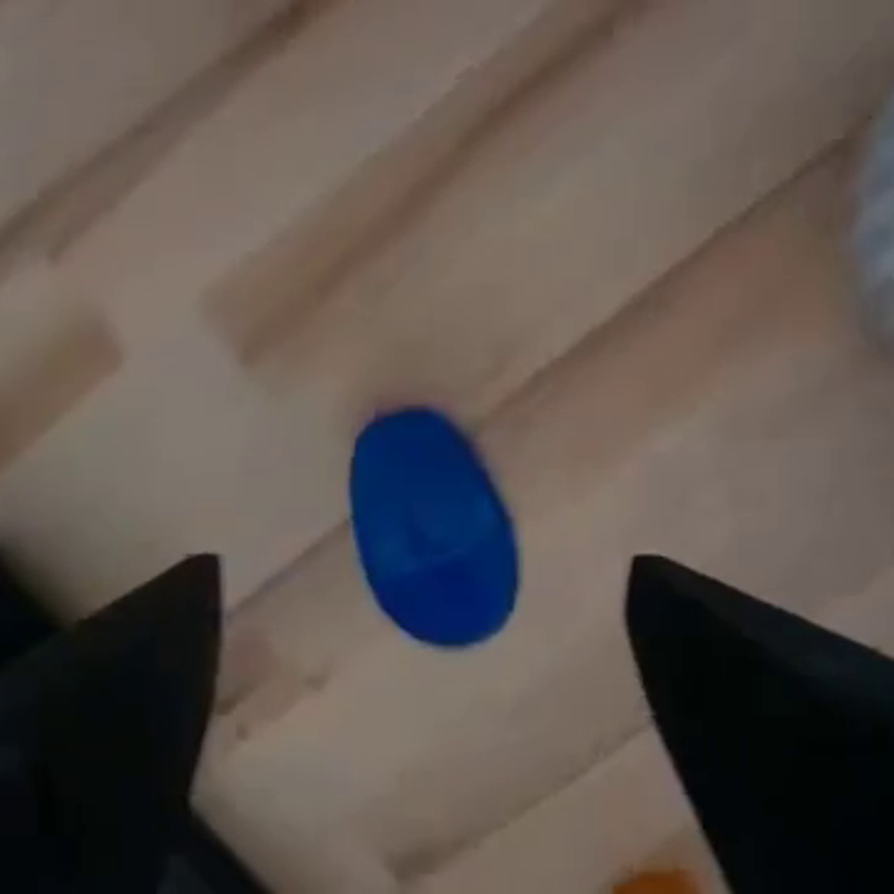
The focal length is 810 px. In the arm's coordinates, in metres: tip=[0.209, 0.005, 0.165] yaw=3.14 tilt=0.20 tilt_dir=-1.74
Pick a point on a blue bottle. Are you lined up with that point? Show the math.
Blue bottle: pixel (433, 527)
Going straight down, the gripper lands at: (374, 432)
Offset right in the image ~ 0.011 m
Offset up in the image ~ -0.013 m
Image right, in the arm's axes = (cos(yaw), sin(yaw)) = (cos(3.14), sin(3.14)) = (-1.000, 0.002)
Image up, in the arm's axes = (-sin(yaw), cos(yaw)) = (-0.002, -1.000)
Move = offset right * image right + offset up * image up = 0.011 * (-1.000, 0.002) + (-0.013) * (-0.002, -1.000) = (-0.011, 0.013) m
New position = tip + move = (0.209, 0.005) + (-0.011, 0.013) = (0.198, 0.018) m
Length of the move = sqrt((-0.011)**2 + 0.013**2) = 0.017 m
Lined up (within 0.02 m)? 0.017 < 0.02, so yes
